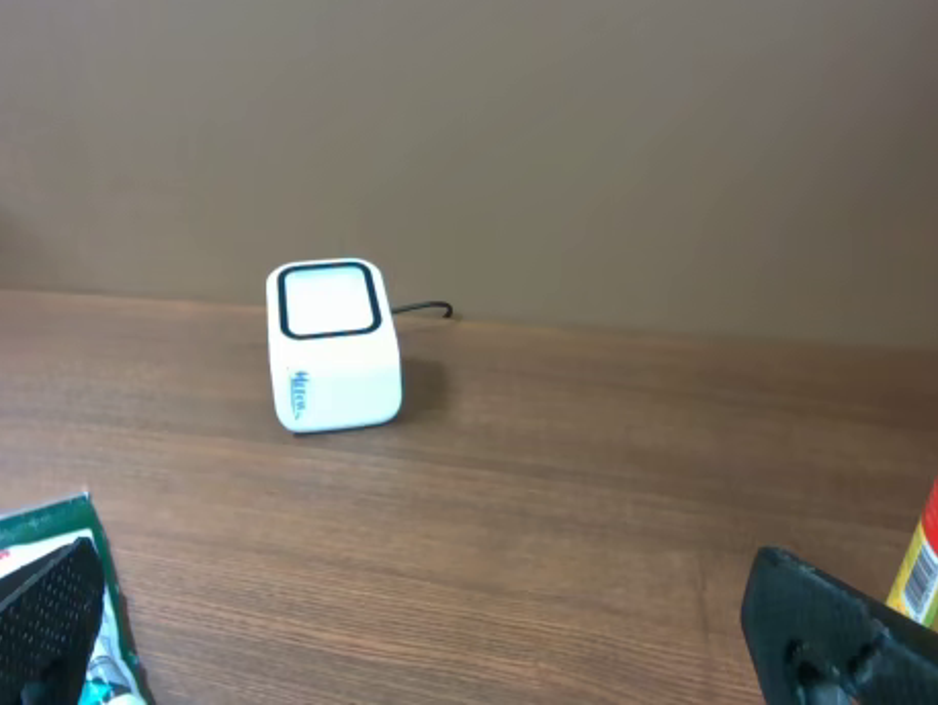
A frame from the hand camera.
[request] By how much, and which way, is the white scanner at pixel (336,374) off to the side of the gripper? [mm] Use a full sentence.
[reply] The left/right gap between the gripper fingers and the white scanner at pixel (336,374) measures 62 millimetres left.
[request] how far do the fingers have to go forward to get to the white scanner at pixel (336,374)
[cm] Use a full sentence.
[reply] In the gripper's forward direction, the gap from the tips to the white scanner at pixel (336,374) measures 33.1 centimetres.
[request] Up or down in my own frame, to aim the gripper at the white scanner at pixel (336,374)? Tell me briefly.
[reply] Go down.
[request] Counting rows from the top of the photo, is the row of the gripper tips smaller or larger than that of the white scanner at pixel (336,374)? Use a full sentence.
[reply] The row number is larger for the gripper tips.
